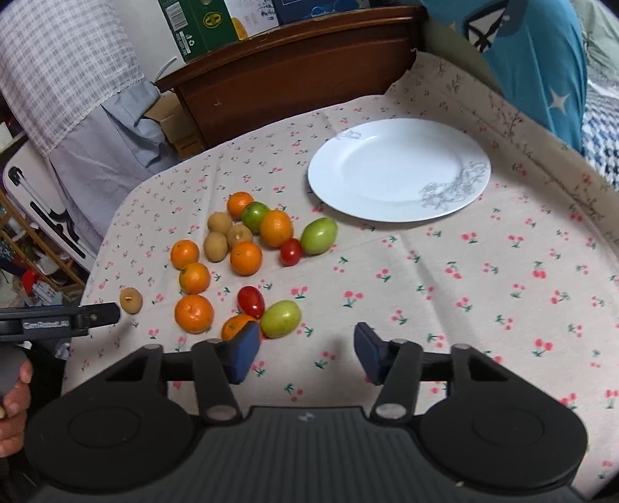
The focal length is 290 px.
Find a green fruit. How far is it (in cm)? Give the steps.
Position in the image: (281, 319)
Opposite edges: (270, 306), (290, 332)
Apparent size = √((290 - 270)² + (332 - 306)²) = 33 px
Real size ≈ 2.4 cm
Distance = focal length · real size / apparent size = 290 · 2.4 / 33 = 21.1 cm
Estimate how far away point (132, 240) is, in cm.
37.0
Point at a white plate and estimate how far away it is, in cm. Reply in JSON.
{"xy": [398, 170], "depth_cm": 29.4}
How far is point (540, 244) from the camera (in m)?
0.187
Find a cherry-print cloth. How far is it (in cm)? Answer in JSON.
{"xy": [444, 279], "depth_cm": 20.0}
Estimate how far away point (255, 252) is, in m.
0.252
